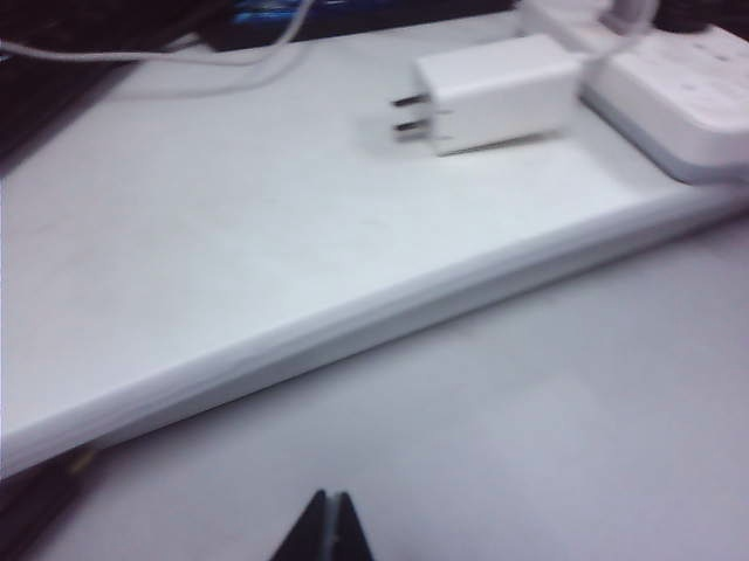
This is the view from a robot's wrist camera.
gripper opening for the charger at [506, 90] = 5 cm
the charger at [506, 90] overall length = 8 cm
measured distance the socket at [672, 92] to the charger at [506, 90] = 7 cm
